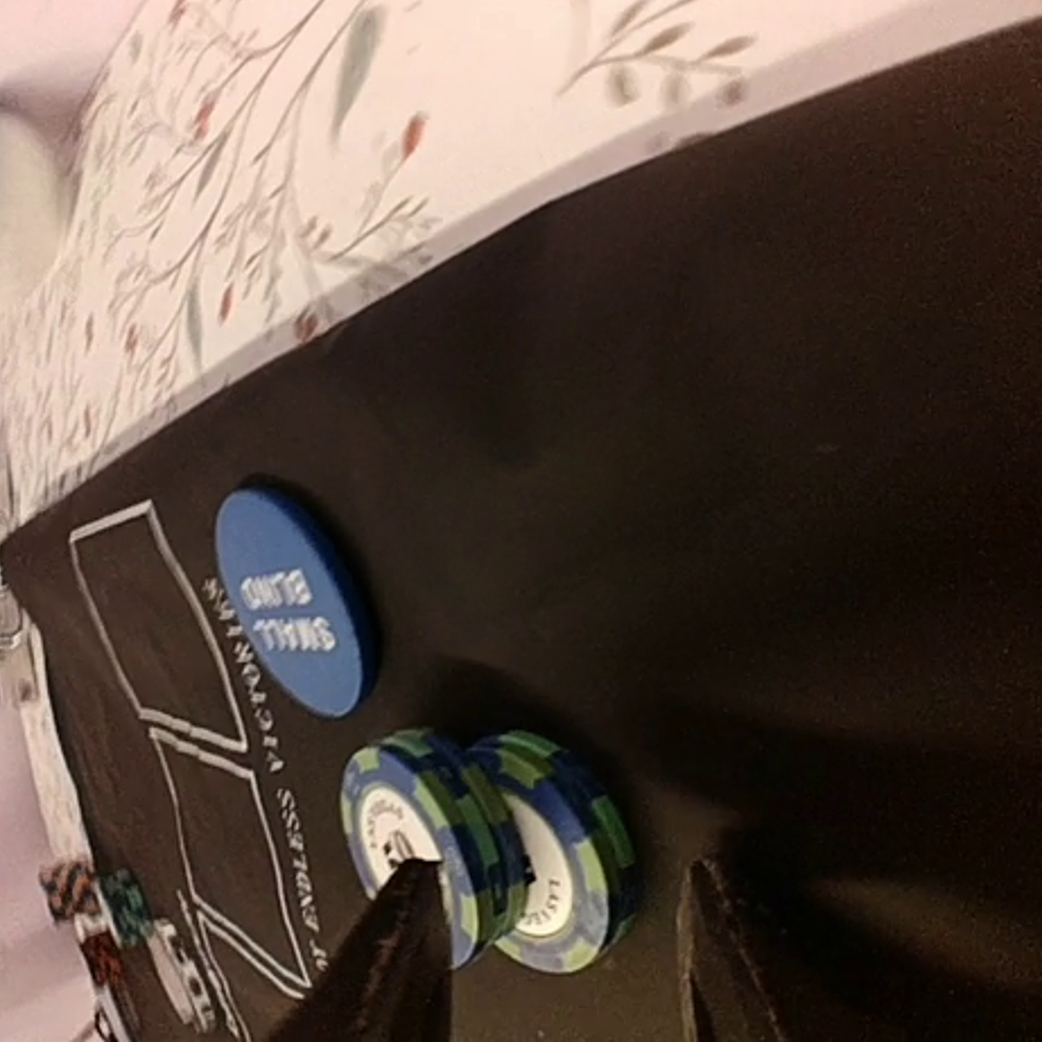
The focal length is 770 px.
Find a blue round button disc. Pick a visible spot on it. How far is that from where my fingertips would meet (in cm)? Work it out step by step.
Where the fingertips would meet: pixel (565, 888), depth ~ 9.3 cm
Blue round button disc: pixel (297, 600), depth ~ 13.8 cm
Forward = object depth - fingertip depth = 13.8 - 9.3 = 4.5 cm
Right of the fingertips ~ -5.0 cm
Down from the fingertips ~ -3.3 cm
Straight-line distance = sqrt(forward**2 + right**2 + down**2) = sqrt(4.5**2 + (-5.0)**2 + (-3.3)**2) = 7.5 cm
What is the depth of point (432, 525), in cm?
11.5
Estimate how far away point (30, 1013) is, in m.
0.63
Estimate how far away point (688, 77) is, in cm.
8.8
